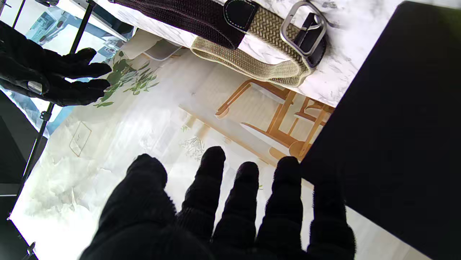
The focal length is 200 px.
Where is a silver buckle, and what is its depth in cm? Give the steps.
Pixel: (295, 47)
Opposite edges: (287, 15), (320, 39)
Apparent size = √((320 − 287)² + (39 − 15)²) = 41 px
Real size ≈ 4.3 cm
Depth = focal length × real size / apparent size = 200 × 4.3 / 41 = 21.0 cm
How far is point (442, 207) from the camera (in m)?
0.112
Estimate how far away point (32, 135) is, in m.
2.842
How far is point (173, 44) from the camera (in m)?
0.838
